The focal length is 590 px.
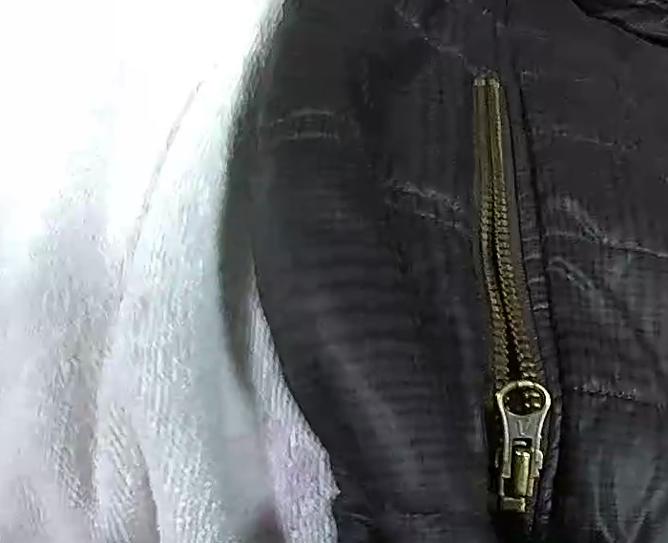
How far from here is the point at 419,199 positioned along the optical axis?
0.157m

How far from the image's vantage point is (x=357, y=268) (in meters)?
0.116

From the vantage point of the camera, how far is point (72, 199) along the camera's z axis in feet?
0.570

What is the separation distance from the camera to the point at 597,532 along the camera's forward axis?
11.9 cm

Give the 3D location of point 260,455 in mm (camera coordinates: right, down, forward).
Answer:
(-19, 45, 142)

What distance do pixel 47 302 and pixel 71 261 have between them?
0.047 feet

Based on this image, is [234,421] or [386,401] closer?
[386,401]

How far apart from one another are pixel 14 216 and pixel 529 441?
166mm

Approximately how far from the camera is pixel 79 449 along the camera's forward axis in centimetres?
14.3

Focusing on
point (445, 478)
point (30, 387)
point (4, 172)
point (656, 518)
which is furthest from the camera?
point (4, 172)

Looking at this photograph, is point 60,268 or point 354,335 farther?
point 60,268

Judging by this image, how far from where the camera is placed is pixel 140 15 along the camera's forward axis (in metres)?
0.224

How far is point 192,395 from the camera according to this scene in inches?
5.97

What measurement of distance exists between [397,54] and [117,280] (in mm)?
111

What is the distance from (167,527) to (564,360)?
11.2cm

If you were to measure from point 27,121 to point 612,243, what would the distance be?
20.5 centimetres

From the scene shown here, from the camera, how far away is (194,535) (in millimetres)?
134

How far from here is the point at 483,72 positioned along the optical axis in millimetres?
196

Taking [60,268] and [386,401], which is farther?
[60,268]

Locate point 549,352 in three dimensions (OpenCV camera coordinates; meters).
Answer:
(0.054, 0.020, 0.138)

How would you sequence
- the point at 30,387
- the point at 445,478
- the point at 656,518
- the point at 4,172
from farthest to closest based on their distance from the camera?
1. the point at 4,172
2. the point at 30,387
3. the point at 656,518
4. the point at 445,478

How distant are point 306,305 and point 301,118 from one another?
0.052 meters

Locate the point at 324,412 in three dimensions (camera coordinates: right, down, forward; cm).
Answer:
(-0.2, 2.6, 10.8)
